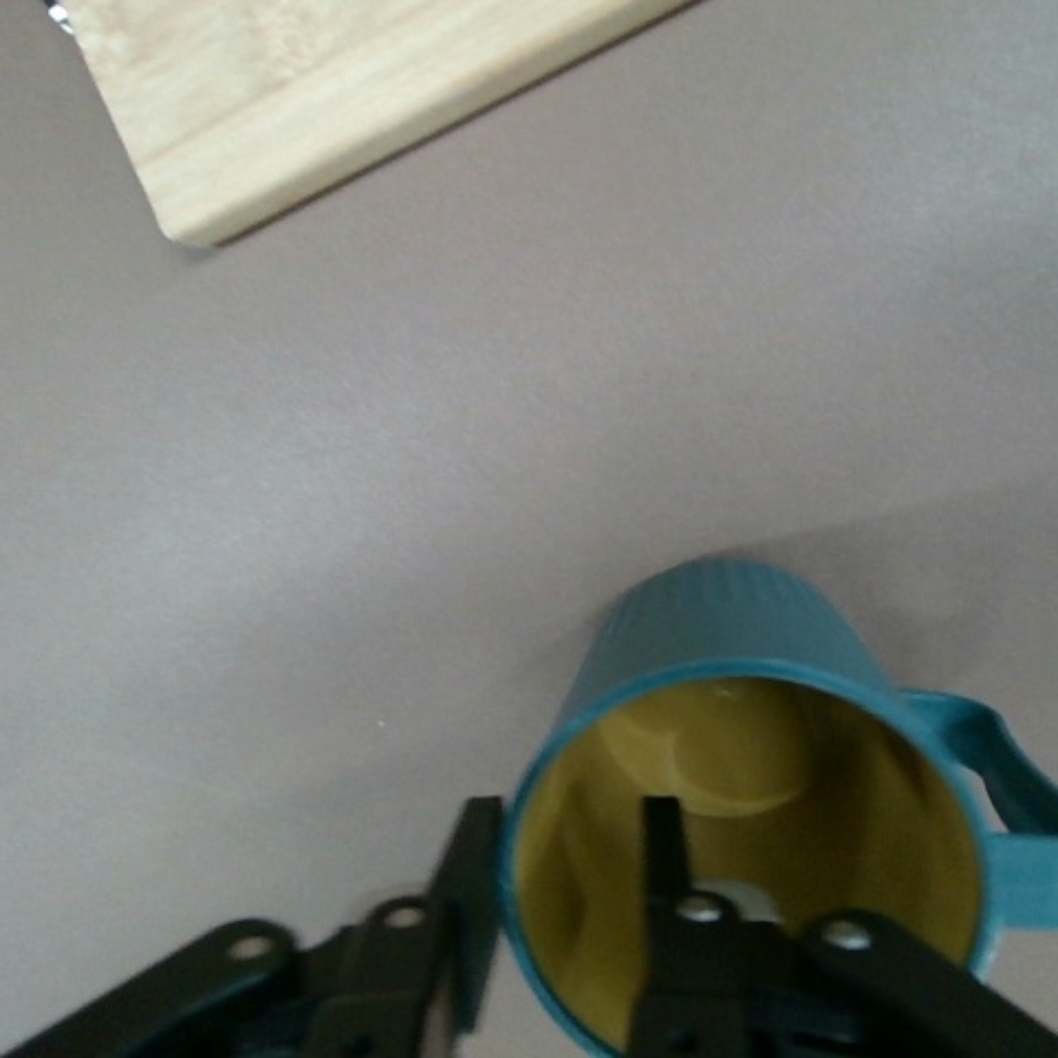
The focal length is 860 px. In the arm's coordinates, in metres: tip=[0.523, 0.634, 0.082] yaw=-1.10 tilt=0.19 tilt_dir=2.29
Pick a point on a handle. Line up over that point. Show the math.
Handle: pixel (1045, 858)
Going straight down, the gripper lands at: (571, 842)
Gap right in the image ≈ 0.086 m
Gap up in the image ≈ 0.003 m
Image right, in the arm's axes = (cos(yaw), sin(yaw)) = (cos(-1.10), sin(-1.10)) = (0.454, -0.891)
Image up, in the arm's axes = (-sin(yaw), cos(yaw)) = (0.891, 0.454)
Move = gap right · image right + gap up · image up = 0.086 · (0.454, -0.891) + 0.003 · (0.891, 0.454) = (0.042, -0.075) m
New position = tip + move = (0.523, 0.634) + (0.042, -0.075) = (0.565, 0.559) m
Distance to move = √(0.042² + (-0.075)²) = 0.086 m
Lined up before the move (within 0.02 m)? 0.086 ≥ 0.02, so no
